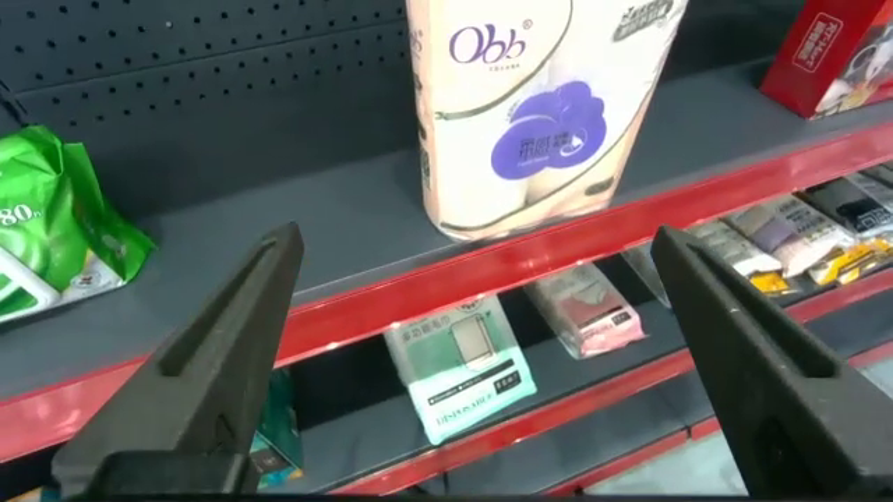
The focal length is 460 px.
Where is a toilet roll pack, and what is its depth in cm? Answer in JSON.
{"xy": [537, 69], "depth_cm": 24.9}
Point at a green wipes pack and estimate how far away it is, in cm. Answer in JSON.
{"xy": [73, 251], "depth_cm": 28.9}
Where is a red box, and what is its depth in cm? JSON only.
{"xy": [829, 77], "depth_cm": 41.1}
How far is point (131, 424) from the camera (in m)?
0.070
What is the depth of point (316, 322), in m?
0.324
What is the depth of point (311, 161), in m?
0.417
